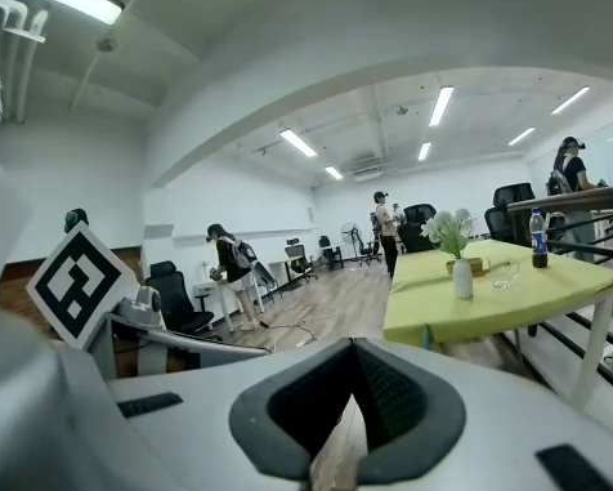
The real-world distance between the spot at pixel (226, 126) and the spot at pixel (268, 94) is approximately 0.49m.
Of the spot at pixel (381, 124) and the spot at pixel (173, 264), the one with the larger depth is the spot at pixel (381, 124).
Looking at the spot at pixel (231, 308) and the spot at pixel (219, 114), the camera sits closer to the spot at pixel (219, 114).
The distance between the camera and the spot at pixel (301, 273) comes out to 5.29m.
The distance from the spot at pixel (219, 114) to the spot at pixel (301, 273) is 4.23m.
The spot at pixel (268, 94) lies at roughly 1.37m from the camera.
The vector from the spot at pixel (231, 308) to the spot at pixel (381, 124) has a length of 5.01m.
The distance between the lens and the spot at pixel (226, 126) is 1.59m.
